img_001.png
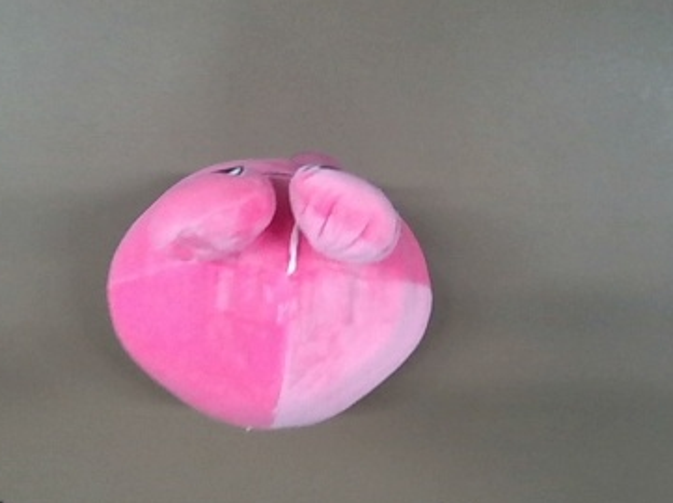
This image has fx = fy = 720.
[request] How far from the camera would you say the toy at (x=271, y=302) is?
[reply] The z-distance from the camera to the toy at (x=271, y=302) is 35.9 centimetres.
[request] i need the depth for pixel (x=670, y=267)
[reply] In this image, the depth of pixel (x=670, y=267) is roughly 50.6 centimetres.
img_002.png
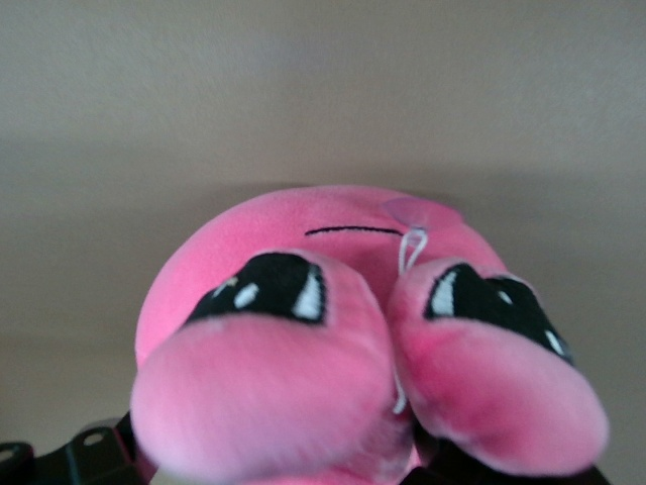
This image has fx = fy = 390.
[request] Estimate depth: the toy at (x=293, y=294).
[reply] The range from the camera to the toy at (x=293, y=294) is 10.5 centimetres.
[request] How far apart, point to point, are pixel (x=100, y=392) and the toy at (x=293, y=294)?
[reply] Pixel (x=100, y=392) and the toy at (x=293, y=294) sit about 24.6 centimetres from each other.
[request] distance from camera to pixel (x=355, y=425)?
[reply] By my estimate, pixel (x=355, y=425) is 8.9 centimetres from the camera.
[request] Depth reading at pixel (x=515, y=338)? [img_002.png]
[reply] Along the camera's viewing axis, pixel (x=515, y=338) is 10.3 centimetres out.
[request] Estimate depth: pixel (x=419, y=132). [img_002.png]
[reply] The depth at pixel (x=419, y=132) is 21.9 centimetres.
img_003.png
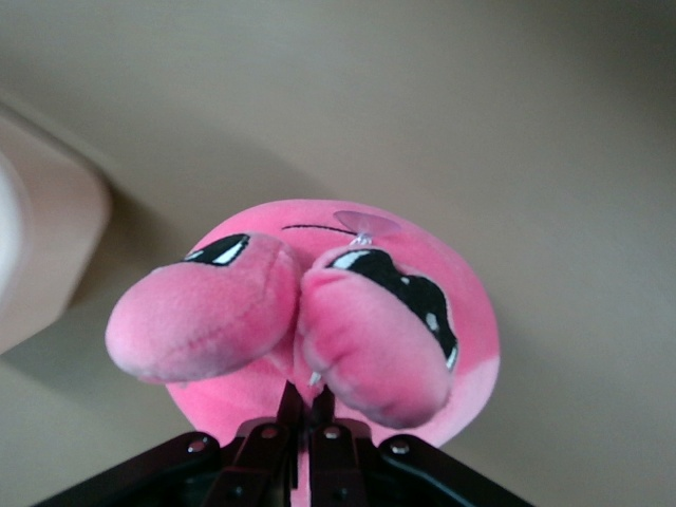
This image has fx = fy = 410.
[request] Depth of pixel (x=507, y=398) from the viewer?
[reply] Pixel (x=507, y=398) sits 41.1 centimetres from the camera.
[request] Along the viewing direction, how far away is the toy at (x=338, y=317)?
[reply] The distance between the lens and the toy at (x=338, y=317) is 12.0 centimetres.
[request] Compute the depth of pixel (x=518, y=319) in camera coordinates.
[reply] The photo places pixel (x=518, y=319) at a depth of 39.2 centimetres.
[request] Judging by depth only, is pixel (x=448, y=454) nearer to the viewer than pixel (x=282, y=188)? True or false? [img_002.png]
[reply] true
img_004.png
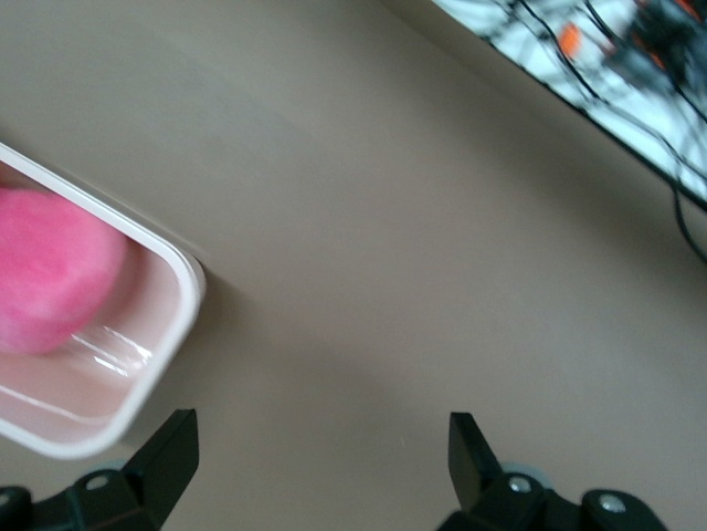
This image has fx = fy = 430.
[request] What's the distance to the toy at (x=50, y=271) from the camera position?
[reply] The depth at the toy at (x=50, y=271) is 46.3 centimetres.
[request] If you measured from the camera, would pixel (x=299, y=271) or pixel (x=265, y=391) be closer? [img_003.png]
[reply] Of pixel (x=299, y=271) and pixel (x=265, y=391), the shallower in depth is pixel (x=299, y=271).
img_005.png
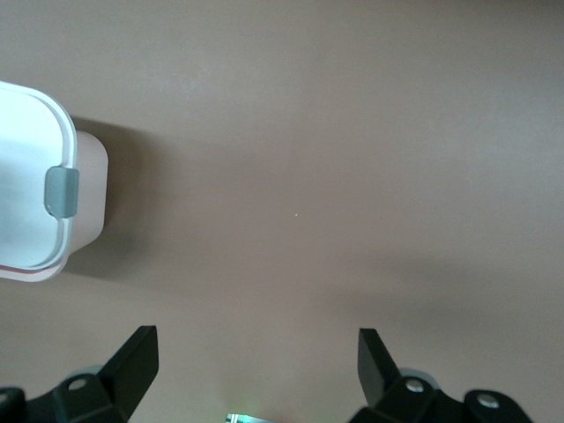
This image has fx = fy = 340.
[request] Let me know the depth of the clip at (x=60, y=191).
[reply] From the lens, the clip at (x=60, y=191) is about 42.8 centimetres away.
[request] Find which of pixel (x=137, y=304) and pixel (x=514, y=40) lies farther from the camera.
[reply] Of pixel (x=137, y=304) and pixel (x=514, y=40), the camera is farther from pixel (x=137, y=304).
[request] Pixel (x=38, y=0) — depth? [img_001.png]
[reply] Along the camera's viewing axis, pixel (x=38, y=0) is 45.2 centimetres out.
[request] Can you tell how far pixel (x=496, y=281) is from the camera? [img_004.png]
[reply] From the lens, pixel (x=496, y=281) is about 57.8 centimetres away.
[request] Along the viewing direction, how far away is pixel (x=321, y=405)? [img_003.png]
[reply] Pixel (x=321, y=405) is at a depth of 13.6 centimetres.
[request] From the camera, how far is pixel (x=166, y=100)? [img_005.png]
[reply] The depth at pixel (x=166, y=100) is 55.9 centimetres.
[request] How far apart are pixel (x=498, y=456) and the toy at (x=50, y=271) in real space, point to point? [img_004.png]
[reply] From pixel (x=498, y=456) to the toy at (x=50, y=271) it is 60.8 centimetres.
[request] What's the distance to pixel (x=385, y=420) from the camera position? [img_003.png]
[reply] Along the camera's viewing axis, pixel (x=385, y=420) is 11.5 centimetres out.
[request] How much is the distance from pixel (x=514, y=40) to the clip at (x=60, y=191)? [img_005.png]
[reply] The real-world distance between pixel (x=514, y=40) and the clip at (x=60, y=191) is approximately 67.5 centimetres.
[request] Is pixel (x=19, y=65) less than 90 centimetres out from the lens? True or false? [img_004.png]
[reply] true
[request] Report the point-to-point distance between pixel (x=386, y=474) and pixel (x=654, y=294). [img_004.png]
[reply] Measured point to point, pixel (x=386, y=474) and pixel (x=654, y=294) are 45.2 centimetres apart.
